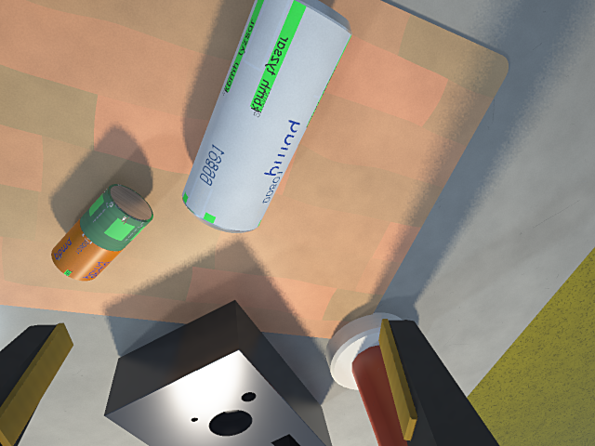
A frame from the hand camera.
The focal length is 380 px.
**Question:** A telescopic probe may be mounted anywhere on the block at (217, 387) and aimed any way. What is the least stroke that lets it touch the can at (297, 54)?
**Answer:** 9.2 centimeters

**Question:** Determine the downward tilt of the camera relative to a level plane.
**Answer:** 57°

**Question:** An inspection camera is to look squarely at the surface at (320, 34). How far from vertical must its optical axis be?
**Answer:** 11°

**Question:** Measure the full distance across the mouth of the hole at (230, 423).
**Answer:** 3.7 centimeters

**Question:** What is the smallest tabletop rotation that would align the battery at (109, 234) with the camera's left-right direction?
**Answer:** 43°

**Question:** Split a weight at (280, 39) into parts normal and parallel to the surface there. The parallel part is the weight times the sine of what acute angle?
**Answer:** 26°

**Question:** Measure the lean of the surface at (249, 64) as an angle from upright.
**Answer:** 41°

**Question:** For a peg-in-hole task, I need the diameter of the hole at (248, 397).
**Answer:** 1.2 centimeters

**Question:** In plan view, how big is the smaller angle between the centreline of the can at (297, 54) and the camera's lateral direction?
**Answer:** 64°

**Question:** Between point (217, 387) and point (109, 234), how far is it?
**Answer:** 14.6 centimeters

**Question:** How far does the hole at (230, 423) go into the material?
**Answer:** 1.4 centimeters

